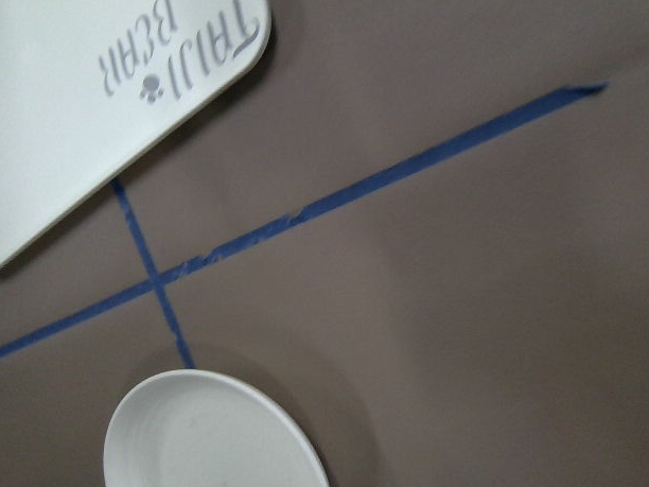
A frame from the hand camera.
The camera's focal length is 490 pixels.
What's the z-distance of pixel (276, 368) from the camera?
0.349 m.
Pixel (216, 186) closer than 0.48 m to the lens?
Yes.
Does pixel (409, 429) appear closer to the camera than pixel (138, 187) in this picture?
Yes.
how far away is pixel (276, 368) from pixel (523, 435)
0.165 m.
